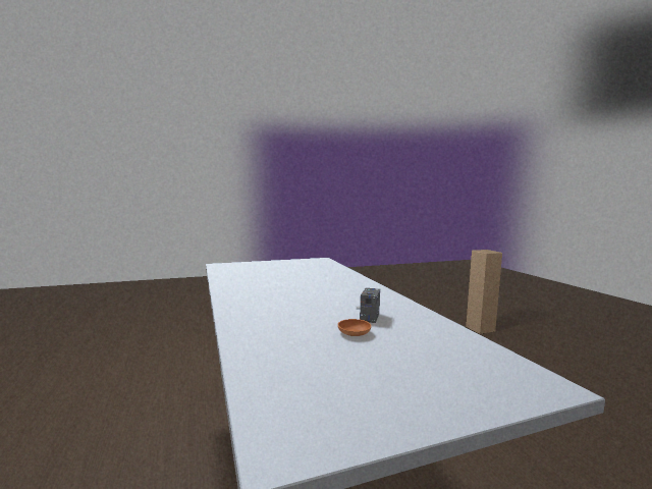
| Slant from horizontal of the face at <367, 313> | 90 deg |
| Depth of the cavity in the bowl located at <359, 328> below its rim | 2.1 cm |
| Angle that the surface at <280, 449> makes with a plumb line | 90 deg |
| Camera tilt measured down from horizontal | 8 deg |
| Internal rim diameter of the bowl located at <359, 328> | 8.1 cm |
